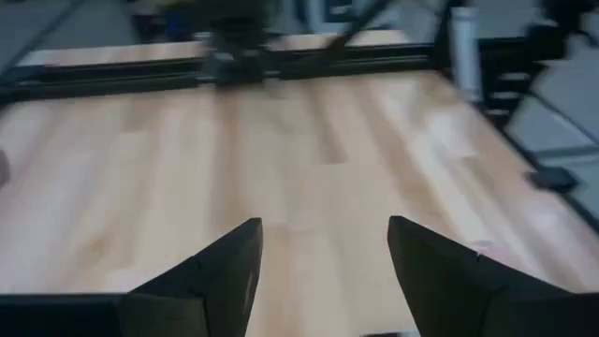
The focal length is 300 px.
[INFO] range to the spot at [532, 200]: 36.3 cm
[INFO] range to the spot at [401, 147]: 42.9 cm
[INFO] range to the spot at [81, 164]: 39.7 cm
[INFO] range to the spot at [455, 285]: 6.8 cm
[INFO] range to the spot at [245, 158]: 40.8 cm
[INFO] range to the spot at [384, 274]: 29.5 cm
